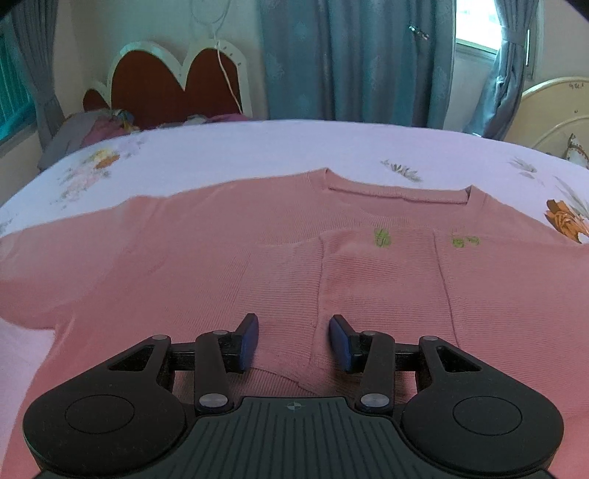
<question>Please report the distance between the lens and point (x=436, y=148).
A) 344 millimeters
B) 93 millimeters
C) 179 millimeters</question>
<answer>A)</answer>
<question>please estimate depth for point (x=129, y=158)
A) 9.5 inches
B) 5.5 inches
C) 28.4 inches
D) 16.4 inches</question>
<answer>D)</answer>
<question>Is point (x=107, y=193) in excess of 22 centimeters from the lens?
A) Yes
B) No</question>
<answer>A)</answer>
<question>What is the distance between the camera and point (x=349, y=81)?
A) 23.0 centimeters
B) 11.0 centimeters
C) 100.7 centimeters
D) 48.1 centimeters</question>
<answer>C)</answer>
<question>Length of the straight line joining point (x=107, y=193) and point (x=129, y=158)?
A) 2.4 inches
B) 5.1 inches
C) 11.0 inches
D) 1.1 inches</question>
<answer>B)</answer>
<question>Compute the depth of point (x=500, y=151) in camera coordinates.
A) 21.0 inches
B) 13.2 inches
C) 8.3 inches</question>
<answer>B)</answer>
